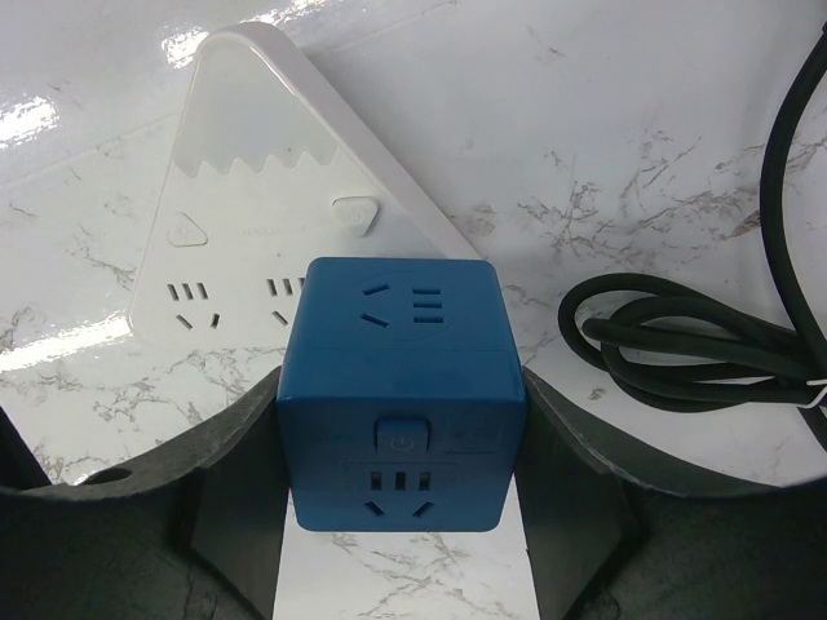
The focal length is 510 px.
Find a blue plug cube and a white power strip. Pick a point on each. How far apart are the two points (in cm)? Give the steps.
Blue plug cube: at (401, 407), depth ≈ 11.7 cm
White power strip: at (282, 181), depth ≈ 17.0 cm
Offset in the image plane ≈ 7.8 cm
Depth offset = 17.0 − 11.7 = 5.3 cm
Straight-line distance = √(offset in the image plane² + depth offset²) = √(7.8² + 5.3²) = 9.4 cm
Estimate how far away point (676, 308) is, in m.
0.187
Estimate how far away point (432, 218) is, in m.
0.184
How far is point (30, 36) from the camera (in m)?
0.205
